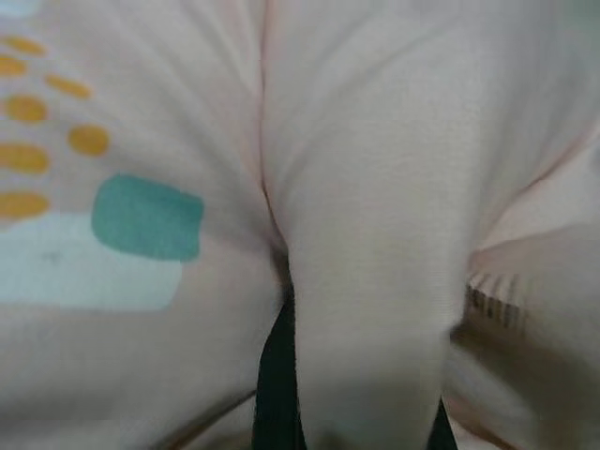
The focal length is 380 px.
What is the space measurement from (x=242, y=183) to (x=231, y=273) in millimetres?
19

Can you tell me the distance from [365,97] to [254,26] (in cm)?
4.5

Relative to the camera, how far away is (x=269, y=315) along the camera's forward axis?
0.269ft

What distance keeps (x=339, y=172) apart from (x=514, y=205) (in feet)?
0.16

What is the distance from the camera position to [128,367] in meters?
0.06

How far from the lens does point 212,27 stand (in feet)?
0.29

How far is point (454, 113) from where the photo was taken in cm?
6.3

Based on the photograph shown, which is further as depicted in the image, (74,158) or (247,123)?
(247,123)

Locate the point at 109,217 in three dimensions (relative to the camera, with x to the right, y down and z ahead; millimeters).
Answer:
(-32, -1, 65)

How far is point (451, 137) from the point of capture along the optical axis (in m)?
0.06

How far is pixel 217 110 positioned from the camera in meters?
0.08

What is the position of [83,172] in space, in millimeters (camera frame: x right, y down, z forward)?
(-37, -8, 65)

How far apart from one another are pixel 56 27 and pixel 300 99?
0.05 metres

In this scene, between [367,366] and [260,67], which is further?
[260,67]

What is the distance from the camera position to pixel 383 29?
0.07 metres

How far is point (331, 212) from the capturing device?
0.06 m

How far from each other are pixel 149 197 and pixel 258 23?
0.06 meters

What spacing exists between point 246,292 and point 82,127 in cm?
4.3

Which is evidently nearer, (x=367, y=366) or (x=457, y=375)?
(x=367, y=366)

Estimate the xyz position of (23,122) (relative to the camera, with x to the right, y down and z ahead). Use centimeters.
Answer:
(-4.7, -1.6, 6.4)

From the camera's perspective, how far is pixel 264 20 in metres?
0.10
